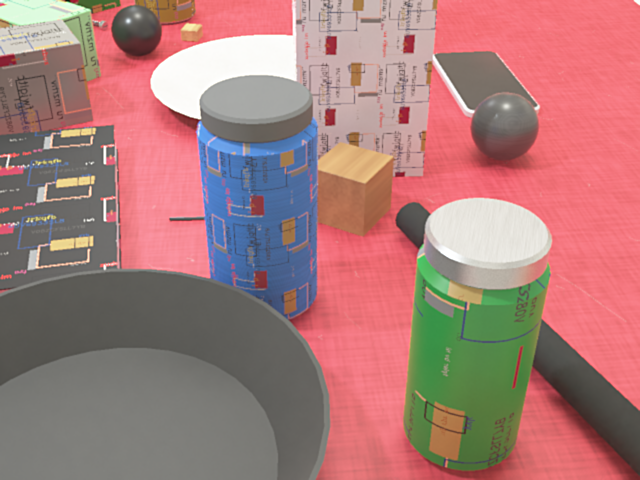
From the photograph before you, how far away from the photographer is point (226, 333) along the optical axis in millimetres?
478

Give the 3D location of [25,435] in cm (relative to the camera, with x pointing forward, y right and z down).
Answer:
(43.7, -16.0, 10.6)

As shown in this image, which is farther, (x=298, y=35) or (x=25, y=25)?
(x=25, y=25)

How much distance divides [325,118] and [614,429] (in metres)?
0.331

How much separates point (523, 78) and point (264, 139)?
49.2cm

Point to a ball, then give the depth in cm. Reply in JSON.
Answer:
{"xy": [504, 126], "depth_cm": 66.4}

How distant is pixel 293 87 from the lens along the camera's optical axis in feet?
1.542

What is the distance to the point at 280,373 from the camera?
1.467 ft

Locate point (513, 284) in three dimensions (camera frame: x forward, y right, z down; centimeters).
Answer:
(35.2, 8.5, 1.9)

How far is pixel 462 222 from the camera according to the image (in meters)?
0.372

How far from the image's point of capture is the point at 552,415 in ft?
1.494

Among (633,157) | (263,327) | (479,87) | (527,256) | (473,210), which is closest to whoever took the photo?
(527,256)

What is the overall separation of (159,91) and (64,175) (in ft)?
0.577

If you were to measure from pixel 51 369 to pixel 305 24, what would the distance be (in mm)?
304

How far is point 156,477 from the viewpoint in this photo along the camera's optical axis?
41.4cm

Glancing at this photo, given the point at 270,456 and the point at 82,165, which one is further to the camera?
the point at 82,165

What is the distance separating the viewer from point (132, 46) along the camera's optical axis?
87.0 centimetres

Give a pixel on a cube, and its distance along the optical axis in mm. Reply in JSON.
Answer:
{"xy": [354, 188], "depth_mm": 584}

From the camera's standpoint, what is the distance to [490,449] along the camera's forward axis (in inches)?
16.10
